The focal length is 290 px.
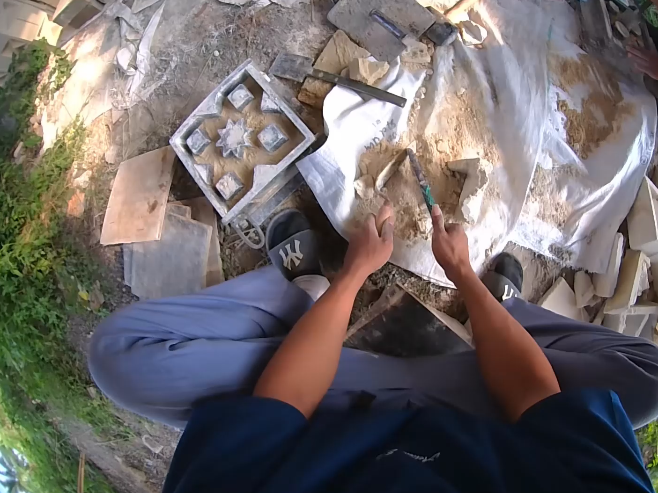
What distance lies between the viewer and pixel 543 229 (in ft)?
1.818

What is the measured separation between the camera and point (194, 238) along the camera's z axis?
61.4cm

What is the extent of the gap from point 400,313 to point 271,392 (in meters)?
0.293

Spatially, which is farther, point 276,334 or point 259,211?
point 259,211

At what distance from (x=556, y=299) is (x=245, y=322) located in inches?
28.34

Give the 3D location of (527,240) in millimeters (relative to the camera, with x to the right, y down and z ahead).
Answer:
(467, -13, 565)

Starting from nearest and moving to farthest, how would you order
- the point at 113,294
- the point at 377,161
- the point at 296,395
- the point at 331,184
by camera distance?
the point at 296,395 → the point at 331,184 → the point at 377,161 → the point at 113,294

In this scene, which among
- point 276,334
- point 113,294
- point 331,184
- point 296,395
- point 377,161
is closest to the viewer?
point 296,395

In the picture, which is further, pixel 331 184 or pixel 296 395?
pixel 331 184

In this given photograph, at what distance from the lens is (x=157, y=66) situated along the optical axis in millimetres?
614

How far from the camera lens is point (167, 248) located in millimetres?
636

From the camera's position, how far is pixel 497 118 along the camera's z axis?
53.5 cm

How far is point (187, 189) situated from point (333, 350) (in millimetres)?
537

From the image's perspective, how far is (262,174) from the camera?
19.51 inches

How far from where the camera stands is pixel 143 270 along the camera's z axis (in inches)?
25.43

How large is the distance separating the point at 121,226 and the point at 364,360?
643mm

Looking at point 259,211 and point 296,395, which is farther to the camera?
point 259,211

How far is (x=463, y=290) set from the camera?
0.429 meters

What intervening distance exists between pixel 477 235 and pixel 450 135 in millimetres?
232

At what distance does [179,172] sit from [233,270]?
0.288 m

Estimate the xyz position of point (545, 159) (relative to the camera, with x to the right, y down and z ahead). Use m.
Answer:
(0.511, -0.211, 0.525)

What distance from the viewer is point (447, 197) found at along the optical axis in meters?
0.568

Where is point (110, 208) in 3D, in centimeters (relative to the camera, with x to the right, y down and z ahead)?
(-61.2, -9.9, 62.3)
